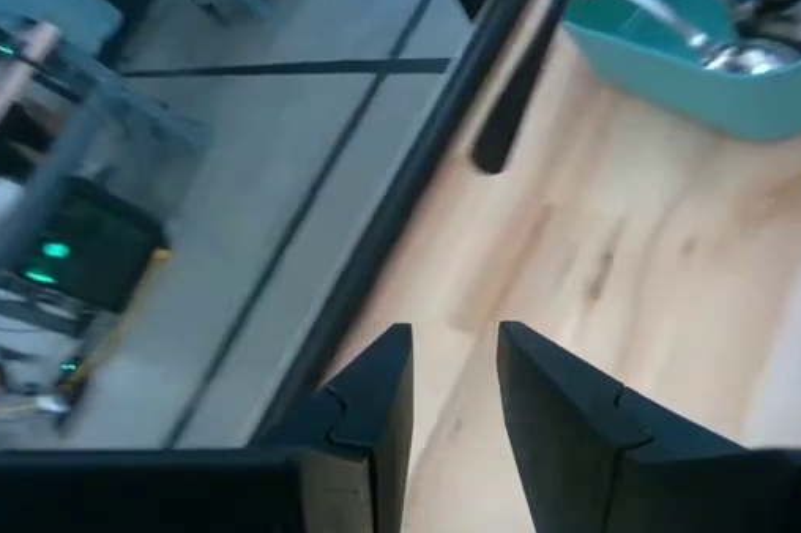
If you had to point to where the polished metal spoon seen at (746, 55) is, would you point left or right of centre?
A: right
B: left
A
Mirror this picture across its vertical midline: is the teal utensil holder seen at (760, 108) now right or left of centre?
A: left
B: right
A
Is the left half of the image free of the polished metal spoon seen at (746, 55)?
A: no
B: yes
B
